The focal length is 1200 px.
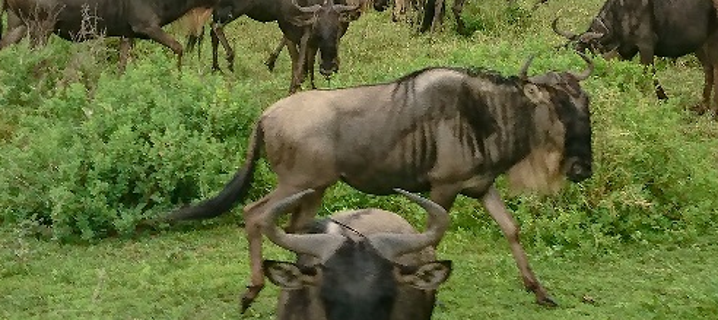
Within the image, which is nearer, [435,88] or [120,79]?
[435,88]

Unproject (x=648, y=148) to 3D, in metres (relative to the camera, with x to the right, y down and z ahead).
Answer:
(2.07, -0.08, 8.45)

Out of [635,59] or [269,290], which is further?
[635,59]

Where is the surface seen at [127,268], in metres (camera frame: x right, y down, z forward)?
(-1.50, 0.70, 8.00)

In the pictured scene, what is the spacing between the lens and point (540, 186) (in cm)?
724

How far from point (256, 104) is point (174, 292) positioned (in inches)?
103

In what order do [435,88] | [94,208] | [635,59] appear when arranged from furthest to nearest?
[635,59]
[94,208]
[435,88]

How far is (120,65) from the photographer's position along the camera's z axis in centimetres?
1254

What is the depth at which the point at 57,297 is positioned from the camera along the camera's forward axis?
24.5 feet

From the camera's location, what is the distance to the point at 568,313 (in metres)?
6.83

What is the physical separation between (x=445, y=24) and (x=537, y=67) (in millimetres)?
6179

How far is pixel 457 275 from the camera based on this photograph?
24.8ft

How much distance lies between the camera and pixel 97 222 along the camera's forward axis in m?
8.70

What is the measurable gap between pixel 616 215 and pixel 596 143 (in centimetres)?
63

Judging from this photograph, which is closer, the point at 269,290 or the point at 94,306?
the point at 94,306

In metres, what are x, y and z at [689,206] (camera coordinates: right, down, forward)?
(2.31, 0.33, 8.27)

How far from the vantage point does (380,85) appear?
712 centimetres

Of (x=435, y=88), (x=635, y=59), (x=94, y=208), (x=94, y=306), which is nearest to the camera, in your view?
(x=94, y=306)

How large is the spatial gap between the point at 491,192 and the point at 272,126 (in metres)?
1.35

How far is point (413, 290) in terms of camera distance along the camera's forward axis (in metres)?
4.59

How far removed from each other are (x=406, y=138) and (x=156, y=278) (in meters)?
1.97

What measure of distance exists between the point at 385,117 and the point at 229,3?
22.8 feet

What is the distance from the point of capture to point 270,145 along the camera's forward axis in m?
7.02
